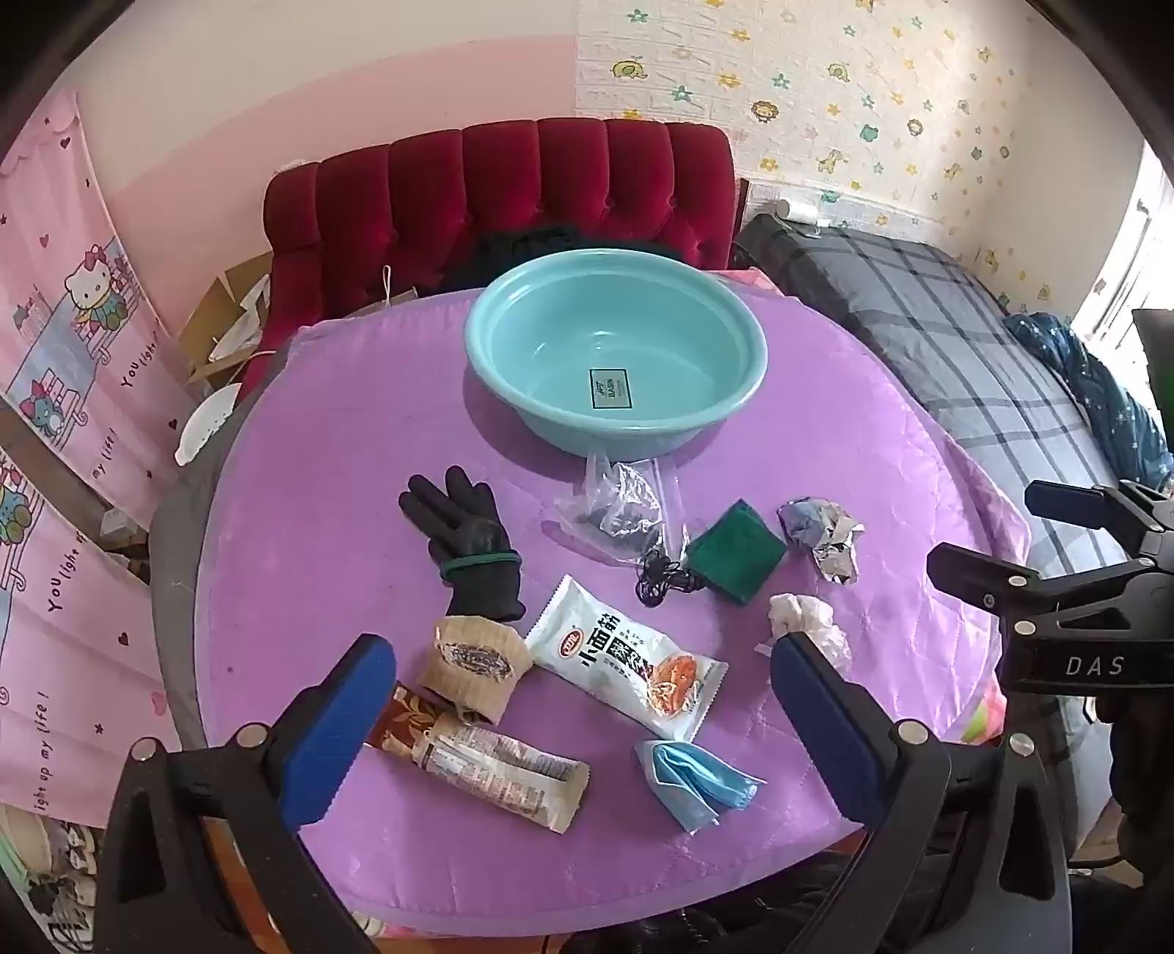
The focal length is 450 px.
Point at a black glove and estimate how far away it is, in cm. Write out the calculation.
Pixel: (462, 528)
Opposite edges: (434, 561), (505, 530)
Apparent size = sqrt((505 - 434)^2 + (561 - 530)^2) = 77 px
True size: about 5.9 cm
Depth = focal length * true size / apparent size = 450 * 5.9 / 77 = 34.5 cm
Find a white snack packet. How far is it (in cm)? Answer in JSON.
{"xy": [585, 641], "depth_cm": 30.9}
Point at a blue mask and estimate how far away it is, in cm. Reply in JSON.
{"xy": [690, 780], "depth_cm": 25.4}
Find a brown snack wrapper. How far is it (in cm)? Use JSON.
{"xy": [540, 787], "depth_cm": 26.6}
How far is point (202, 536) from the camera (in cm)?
34.0
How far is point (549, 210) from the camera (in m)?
0.957
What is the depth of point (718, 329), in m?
0.419
